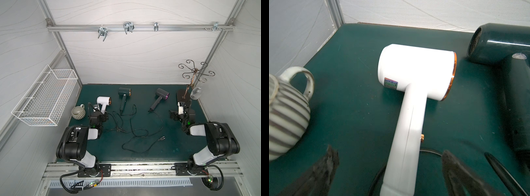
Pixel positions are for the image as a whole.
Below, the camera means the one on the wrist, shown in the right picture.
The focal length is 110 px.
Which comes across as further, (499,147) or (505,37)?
(505,37)

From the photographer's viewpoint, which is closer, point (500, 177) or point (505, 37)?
point (500, 177)

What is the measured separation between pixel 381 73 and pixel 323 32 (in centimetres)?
34.9

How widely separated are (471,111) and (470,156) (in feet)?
0.23

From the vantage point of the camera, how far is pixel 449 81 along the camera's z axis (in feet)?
0.50

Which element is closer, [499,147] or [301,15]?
[499,147]

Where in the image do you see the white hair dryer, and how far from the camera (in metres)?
(415, 68), 0.158 metres

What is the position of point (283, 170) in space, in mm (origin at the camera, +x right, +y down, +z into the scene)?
(-155, 90, 133)

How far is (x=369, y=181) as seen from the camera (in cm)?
13.1

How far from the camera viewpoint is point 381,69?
0.17m

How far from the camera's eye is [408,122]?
12.9cm

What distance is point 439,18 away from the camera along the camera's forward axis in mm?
342

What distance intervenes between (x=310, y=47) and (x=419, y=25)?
1.161 ft

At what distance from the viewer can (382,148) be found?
6.05 inches

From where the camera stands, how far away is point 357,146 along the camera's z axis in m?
0.15

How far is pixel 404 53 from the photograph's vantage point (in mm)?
166

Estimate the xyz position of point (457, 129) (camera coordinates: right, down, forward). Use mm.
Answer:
(88, 44, 179)

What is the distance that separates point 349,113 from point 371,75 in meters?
0.09
